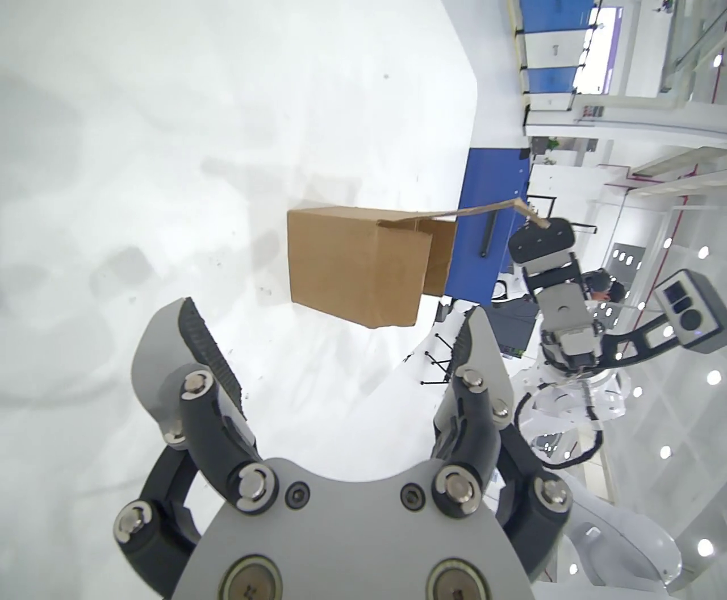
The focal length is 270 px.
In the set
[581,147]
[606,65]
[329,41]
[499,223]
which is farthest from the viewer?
[581,147]

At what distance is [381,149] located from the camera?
30.8 cm

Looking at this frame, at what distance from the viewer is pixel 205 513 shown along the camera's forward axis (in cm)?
22.0

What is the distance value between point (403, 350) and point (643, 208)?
25.014 ft

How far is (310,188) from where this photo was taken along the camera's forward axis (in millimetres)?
230

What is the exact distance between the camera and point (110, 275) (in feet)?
0.421

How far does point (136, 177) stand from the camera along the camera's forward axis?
0.127 meters

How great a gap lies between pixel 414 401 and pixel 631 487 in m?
5.205

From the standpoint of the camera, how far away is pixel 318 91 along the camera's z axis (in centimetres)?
20.7

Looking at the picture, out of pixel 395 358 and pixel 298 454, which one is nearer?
pixel 298 454

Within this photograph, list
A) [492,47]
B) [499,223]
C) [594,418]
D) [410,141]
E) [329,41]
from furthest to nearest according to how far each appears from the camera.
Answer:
[492,47]
[499,223]
[410,141]
[594,418]
[329,41]

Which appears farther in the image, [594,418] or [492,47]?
[492,47]

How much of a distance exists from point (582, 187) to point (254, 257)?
7.707m

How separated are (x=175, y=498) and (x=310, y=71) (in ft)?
0.859

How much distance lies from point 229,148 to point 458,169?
1.821 ft

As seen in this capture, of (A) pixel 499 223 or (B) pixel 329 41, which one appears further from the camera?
(A) pixel 499 223

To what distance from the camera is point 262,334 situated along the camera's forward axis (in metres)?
0.228

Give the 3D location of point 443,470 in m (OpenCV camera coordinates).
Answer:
(0.020, 0.037, 0.061)

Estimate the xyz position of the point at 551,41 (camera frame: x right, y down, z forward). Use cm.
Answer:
(289.8, -390.6, 356.7)

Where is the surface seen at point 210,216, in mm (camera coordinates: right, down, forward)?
(-88, -56, 164)

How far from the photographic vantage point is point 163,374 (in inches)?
3.00

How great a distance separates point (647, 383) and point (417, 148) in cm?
816.5

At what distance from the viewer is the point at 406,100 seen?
327 mm
